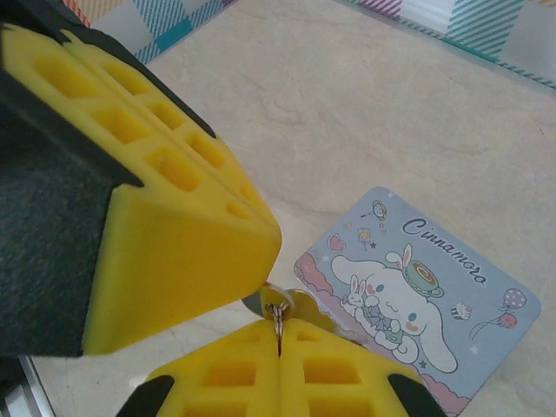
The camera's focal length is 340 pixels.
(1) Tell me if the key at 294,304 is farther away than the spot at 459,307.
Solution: No.
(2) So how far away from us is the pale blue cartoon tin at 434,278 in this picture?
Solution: Approximately 298 mm.
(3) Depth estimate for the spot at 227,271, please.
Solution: Approximately 69 mm.
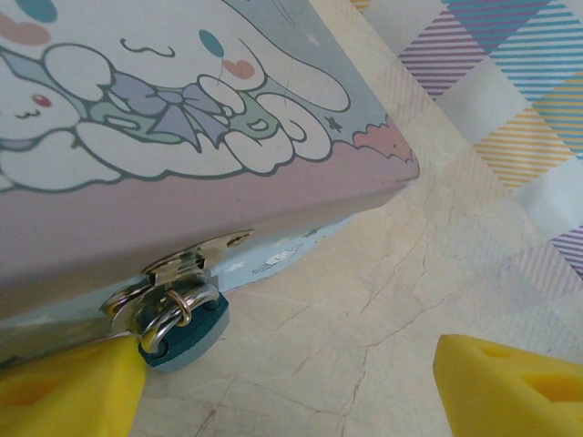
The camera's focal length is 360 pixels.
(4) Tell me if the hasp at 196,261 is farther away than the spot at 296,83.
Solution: No.
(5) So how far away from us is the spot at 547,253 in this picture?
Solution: Approximately 422 mm.
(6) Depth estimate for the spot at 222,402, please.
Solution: Approximately 116 mm.
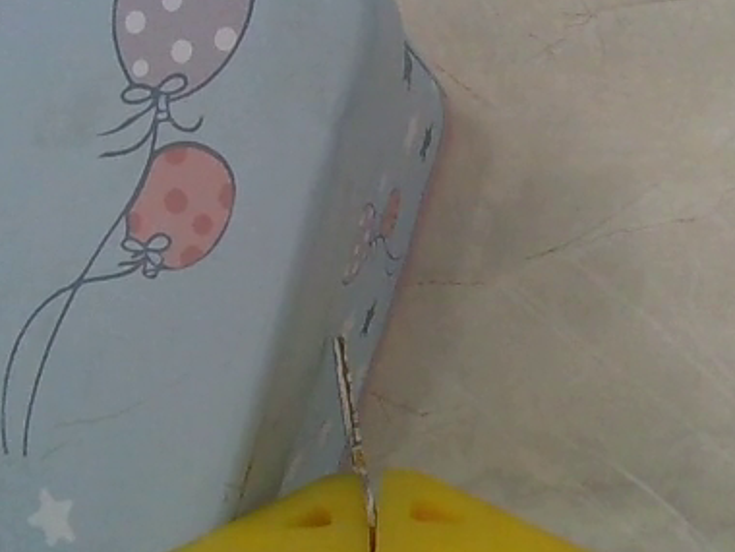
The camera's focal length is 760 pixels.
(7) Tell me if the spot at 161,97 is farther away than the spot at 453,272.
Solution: No.
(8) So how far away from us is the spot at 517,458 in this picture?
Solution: Approximately 146 mm.
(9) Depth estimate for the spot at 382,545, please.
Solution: Approximately 75 mm.
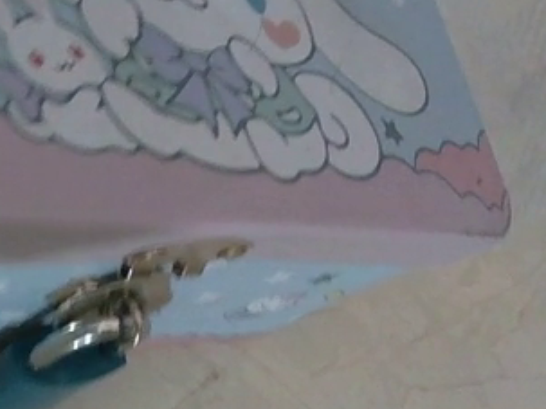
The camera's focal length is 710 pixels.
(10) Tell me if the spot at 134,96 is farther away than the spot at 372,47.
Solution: No.
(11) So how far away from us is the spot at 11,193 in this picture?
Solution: Approximately 76 mm.
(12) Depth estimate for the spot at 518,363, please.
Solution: Approximately 290 mm.
